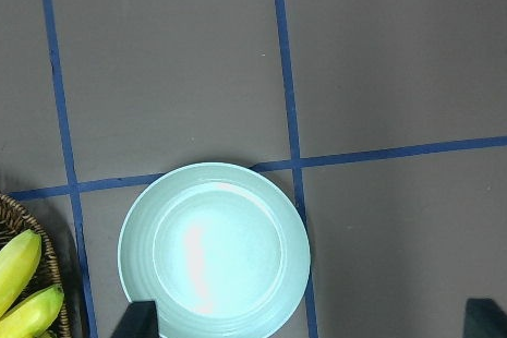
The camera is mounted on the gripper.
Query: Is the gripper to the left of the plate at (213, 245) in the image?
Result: No
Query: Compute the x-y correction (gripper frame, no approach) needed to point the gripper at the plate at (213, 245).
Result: Left by 8 centimetres, then down by 10 centimetres
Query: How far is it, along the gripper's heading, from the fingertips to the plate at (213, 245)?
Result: Approximately 36 centimetres
